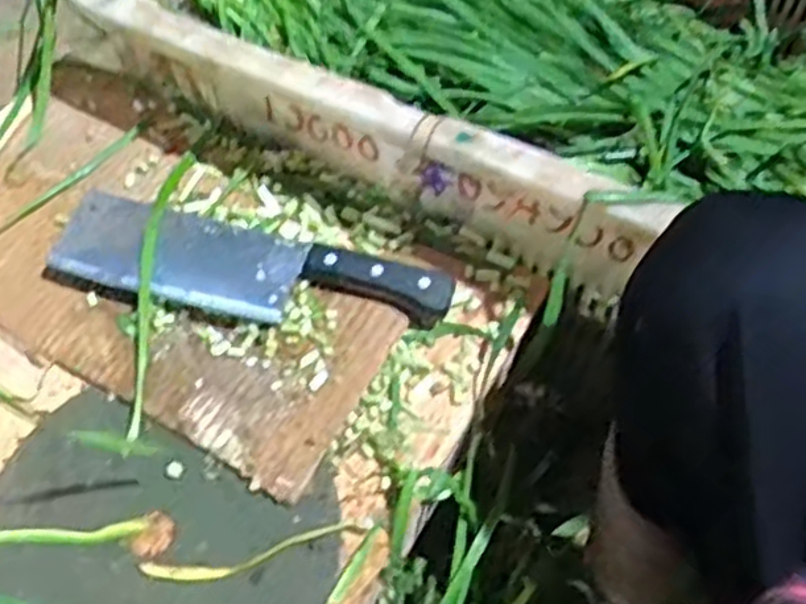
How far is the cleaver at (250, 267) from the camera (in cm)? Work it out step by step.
Opposite edges: (64, 227), (442, 317)
Real size ≈ 26.5 cm
Size in pixels = √((442 − 64)² + (317 − 227)²) = 389 px
Focal length ≈ 850 px
Depth = focal length × real size / size in pixels = 850 × 26.5 / 389 = 57.9 cm
